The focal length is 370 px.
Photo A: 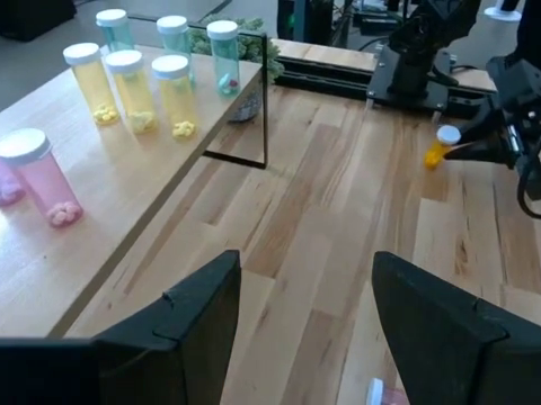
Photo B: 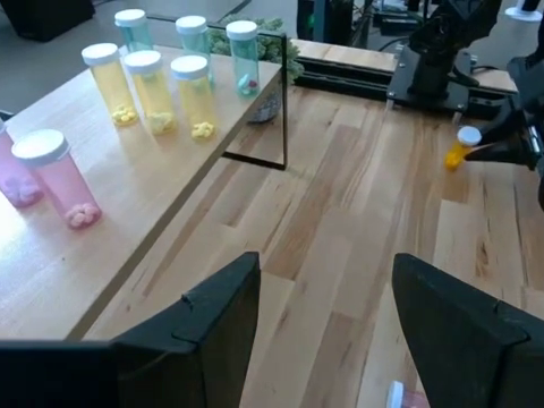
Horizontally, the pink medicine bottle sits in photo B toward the left.
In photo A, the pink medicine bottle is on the left.
